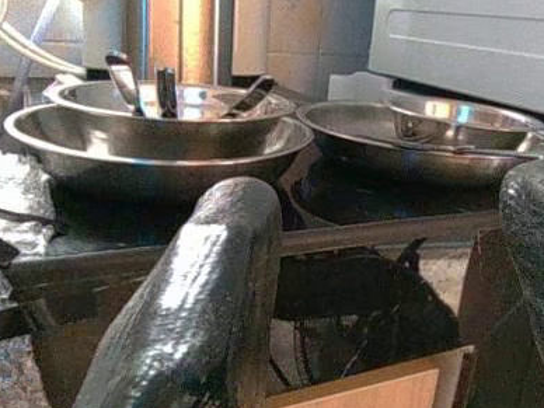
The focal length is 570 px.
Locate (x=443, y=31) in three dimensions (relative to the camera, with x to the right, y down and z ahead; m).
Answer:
(0.179, -0.181, 0.575)

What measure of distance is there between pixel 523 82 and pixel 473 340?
0.802 ft

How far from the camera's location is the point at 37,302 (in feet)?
0.74

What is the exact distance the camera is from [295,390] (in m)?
0.34

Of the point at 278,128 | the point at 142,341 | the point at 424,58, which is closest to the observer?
the point at 142,341

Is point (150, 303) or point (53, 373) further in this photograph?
point (53, 373)

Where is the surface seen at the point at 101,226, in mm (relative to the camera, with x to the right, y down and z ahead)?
(-80, 10, 272)

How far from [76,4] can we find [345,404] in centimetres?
56.2

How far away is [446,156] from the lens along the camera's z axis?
0.34m

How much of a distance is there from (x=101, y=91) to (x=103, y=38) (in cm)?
25.4

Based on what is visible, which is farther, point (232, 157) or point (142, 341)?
point (232, 157)

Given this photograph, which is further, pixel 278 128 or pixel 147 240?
pixel 278 128

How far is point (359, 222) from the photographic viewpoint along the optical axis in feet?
1.04

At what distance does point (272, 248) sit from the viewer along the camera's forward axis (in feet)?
0.28

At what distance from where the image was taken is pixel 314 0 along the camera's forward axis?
78.5cm

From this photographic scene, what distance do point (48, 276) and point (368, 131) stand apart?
0.31 meters

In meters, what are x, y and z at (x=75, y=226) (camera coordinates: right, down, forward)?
(-0.091, 0.010, 0.268)

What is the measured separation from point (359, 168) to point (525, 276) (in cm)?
30.6

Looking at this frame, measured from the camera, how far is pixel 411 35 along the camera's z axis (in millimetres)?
625

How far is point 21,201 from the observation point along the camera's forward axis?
0.856ft

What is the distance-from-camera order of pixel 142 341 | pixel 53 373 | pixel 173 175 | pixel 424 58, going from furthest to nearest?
pixel 424 58
pixel 173 175
pixel 53 373
pixel 142 341

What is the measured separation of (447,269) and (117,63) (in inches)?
8.92

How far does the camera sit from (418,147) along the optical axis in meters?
0.35
